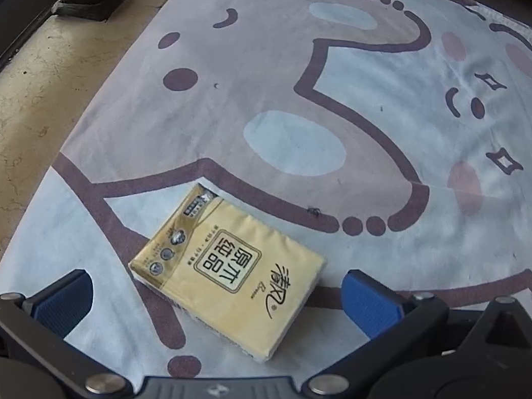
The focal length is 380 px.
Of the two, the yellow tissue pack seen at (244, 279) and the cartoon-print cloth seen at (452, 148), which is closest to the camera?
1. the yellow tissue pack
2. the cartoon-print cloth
1. the yellow tissue pack
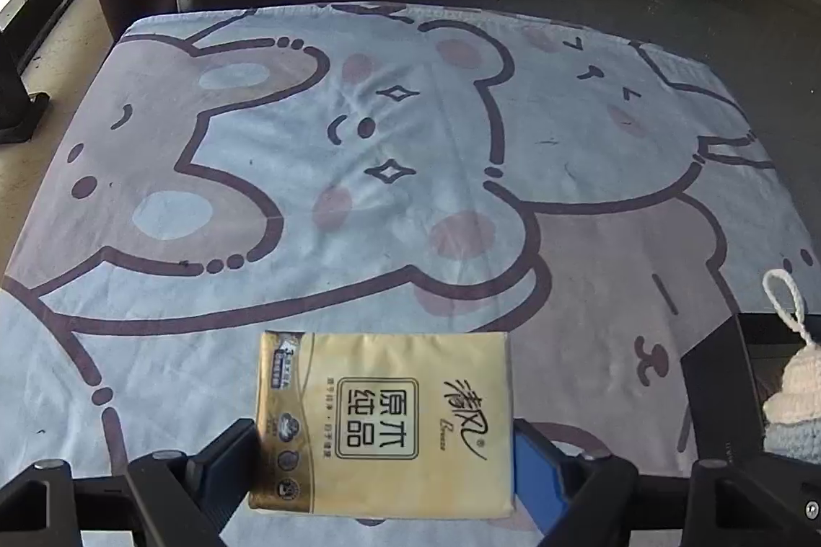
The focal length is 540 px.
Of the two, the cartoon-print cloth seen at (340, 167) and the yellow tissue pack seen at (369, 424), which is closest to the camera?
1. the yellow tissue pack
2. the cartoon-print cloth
1. the yellow tissue pack
